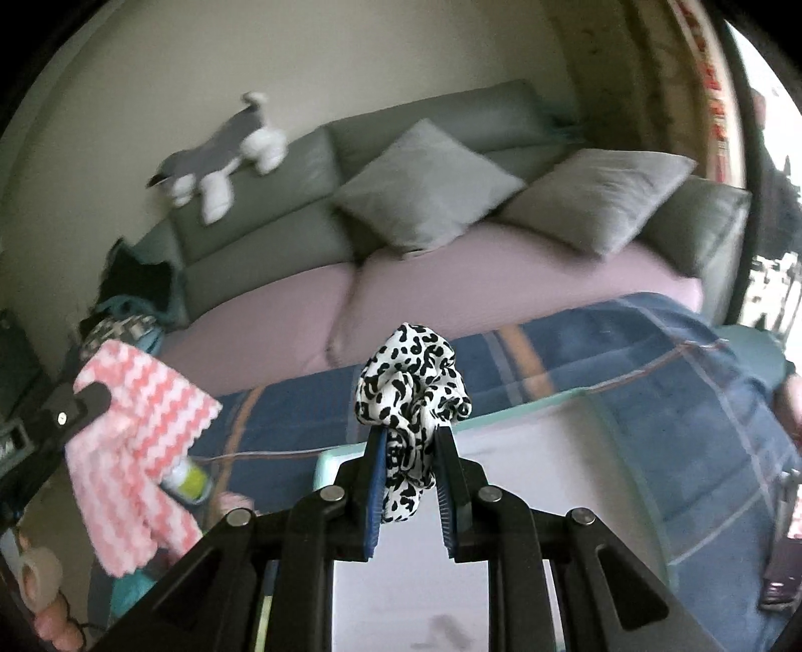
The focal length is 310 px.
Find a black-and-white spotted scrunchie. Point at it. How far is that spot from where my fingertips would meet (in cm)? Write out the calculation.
Where the fingertips would meet: at (408, 438), depth ≈ 12.9 cm
Black-and-white spotted scrunchie: at (410, 390), depth ≈ 12.2 cm
Ahead = object depth - fingertip depth = 12.2 - 12.9 = -0.7 cm
Right of the fingertips ≈ 0.1 cm
Down from the fingertips ≈ -2.2 cm
Total distance = √(ahead² + right² + down²) = √((-0.7)² + 0.1² + (-2.2)²) = 2.3 cm
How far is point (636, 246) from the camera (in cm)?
49.3
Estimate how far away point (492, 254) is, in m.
0.605
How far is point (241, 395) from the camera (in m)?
0.490
